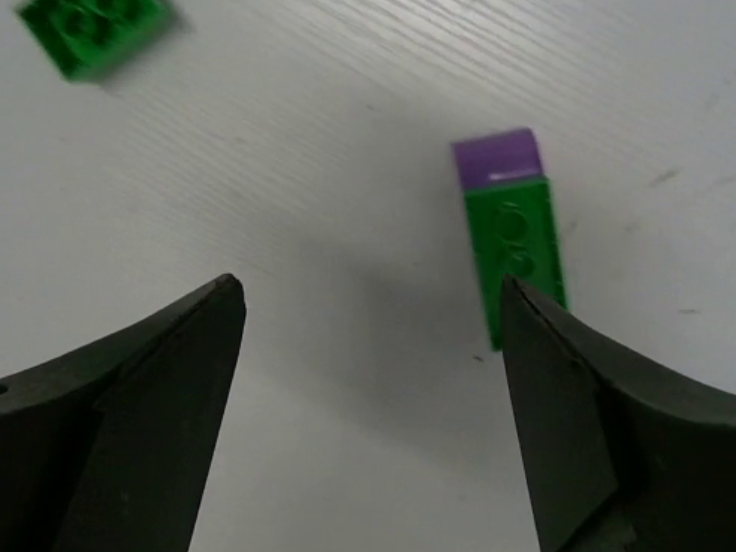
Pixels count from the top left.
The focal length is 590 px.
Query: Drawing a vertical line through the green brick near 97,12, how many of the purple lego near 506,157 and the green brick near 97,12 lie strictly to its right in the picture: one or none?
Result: One
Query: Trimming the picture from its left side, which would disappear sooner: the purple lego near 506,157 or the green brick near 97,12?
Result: The green brick
